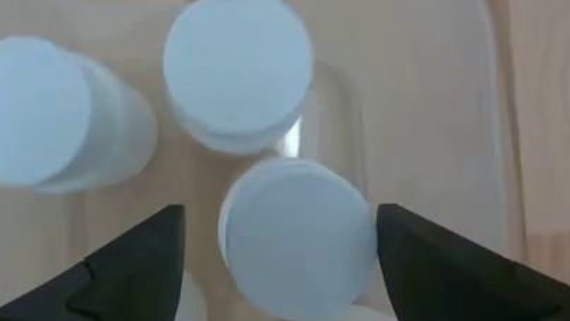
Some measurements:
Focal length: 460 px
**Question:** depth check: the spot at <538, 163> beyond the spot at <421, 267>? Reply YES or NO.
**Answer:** YES.

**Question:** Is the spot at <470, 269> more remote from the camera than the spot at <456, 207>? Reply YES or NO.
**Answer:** NO.

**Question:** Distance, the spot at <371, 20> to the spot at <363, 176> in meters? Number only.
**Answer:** 0.063

